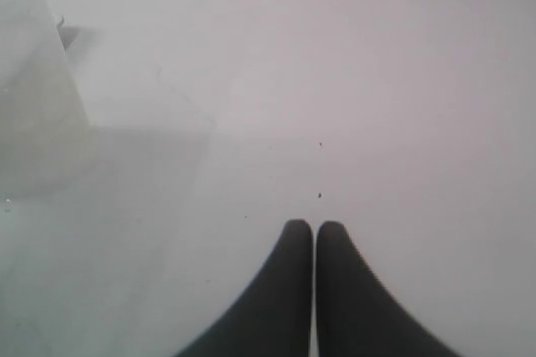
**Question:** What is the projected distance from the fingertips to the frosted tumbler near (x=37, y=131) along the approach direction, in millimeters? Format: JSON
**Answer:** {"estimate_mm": 202}

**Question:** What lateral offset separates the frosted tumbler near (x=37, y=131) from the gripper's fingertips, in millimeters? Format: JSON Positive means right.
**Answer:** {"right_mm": -170}

